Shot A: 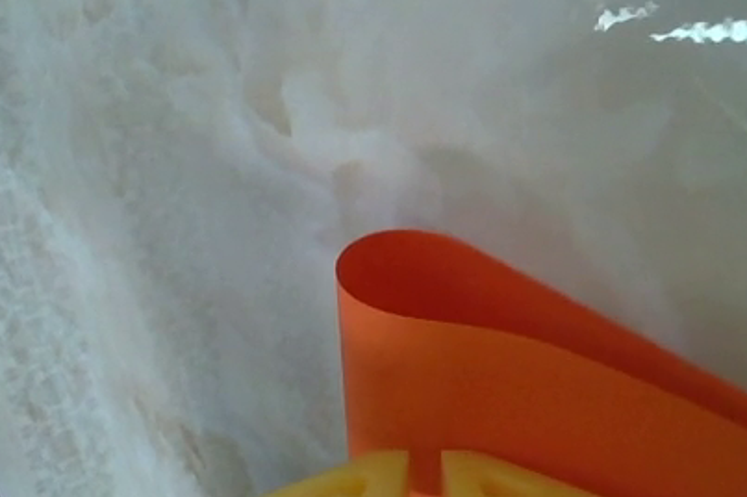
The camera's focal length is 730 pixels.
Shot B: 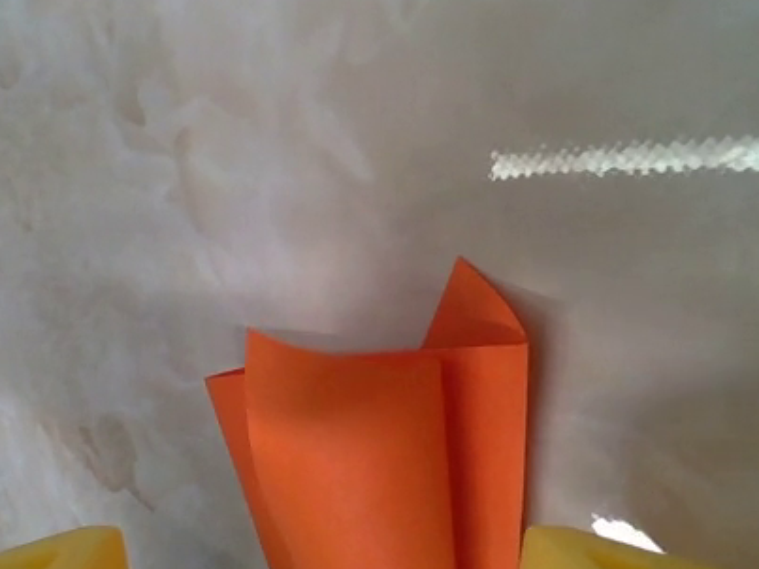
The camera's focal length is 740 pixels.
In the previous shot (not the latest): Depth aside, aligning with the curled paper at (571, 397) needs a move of 2 centimetres to the right and 2 centimetres up.
